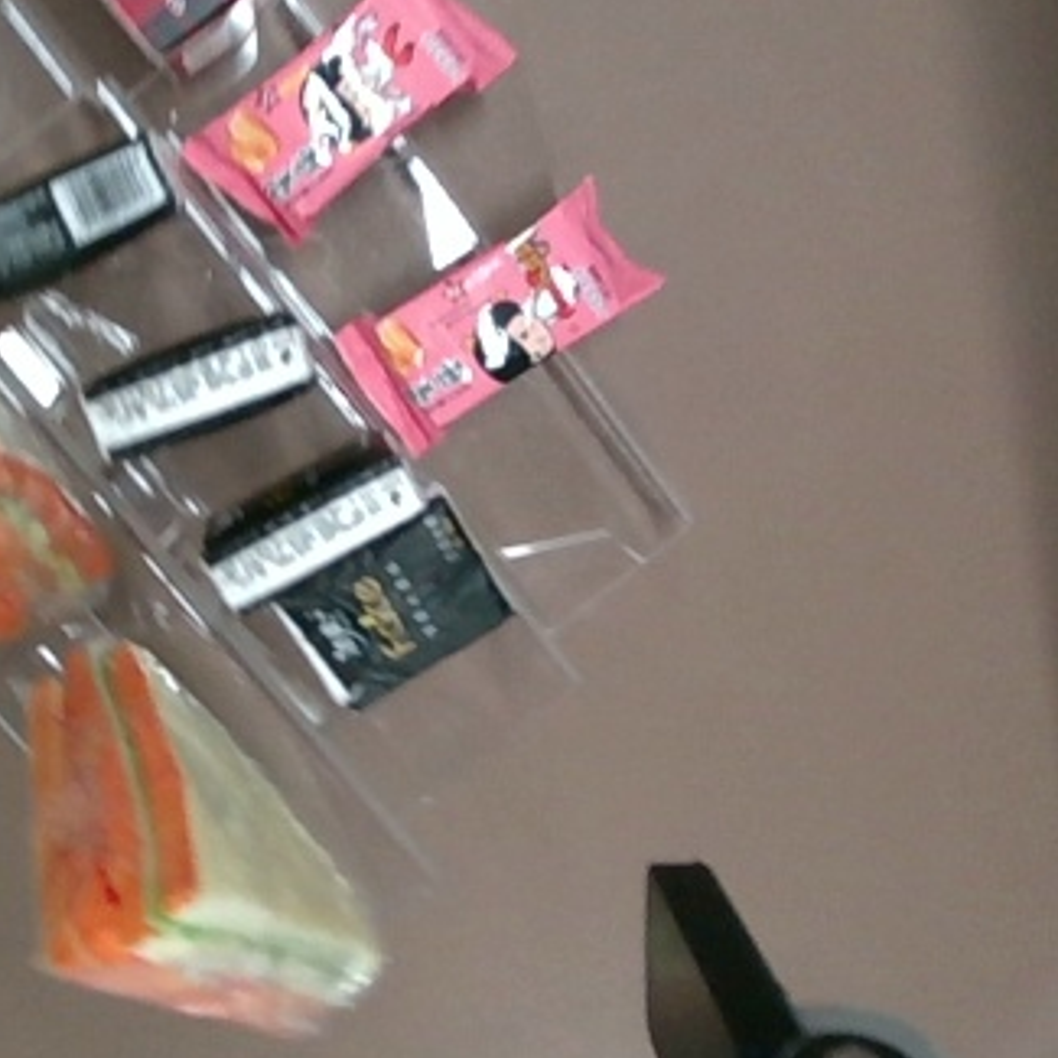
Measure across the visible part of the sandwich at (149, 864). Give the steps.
Physical size: about 12.9 cm
Edges: (26, 713), (288, 1033)
Apparent size = sqrt((288 - 26)^2 + (1033 - 713)^2) = 414 px
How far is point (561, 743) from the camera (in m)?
0.580
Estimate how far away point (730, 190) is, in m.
0.552
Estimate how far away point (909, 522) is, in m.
0.583
